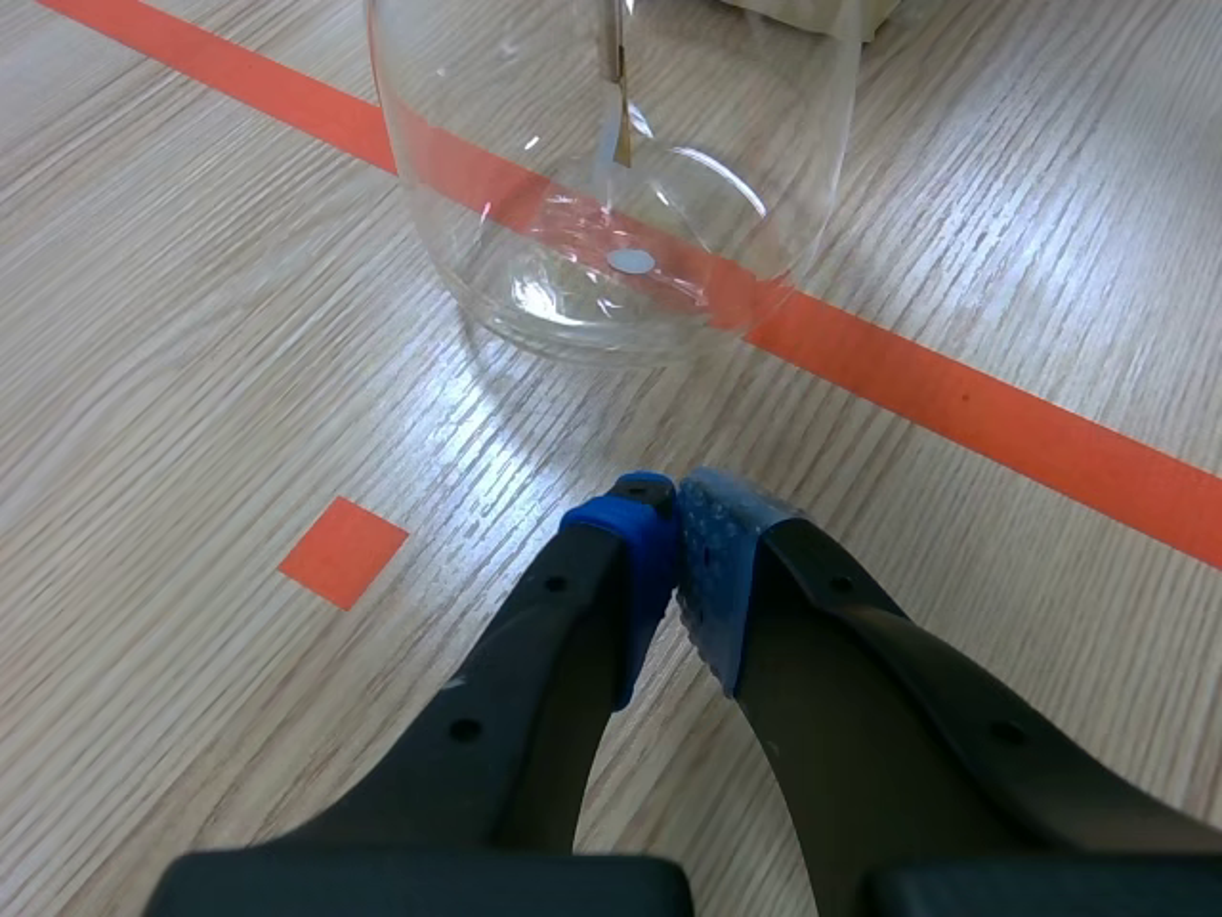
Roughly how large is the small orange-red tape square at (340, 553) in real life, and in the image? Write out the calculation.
Real size ≈ 1.9 cm
Opposite edges: (313, 589), (372, 514)
Size in pixels = √((372 − 313)² + (589 − 514)²) = 95 px
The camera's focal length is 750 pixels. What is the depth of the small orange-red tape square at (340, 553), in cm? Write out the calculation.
Depth = focal length × real size ÷ size in pixels = 750 × 1.9 ÷ 95 = 15.0 cm
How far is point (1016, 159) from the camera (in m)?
0.196
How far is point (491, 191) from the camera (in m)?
0.205
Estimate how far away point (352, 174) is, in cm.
21.4
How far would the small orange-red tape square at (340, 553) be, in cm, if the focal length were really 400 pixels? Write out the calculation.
Depth = focal length × real size ÷ size in pixels = 400 × 1.9 ÷ 95 = 8.0 cm
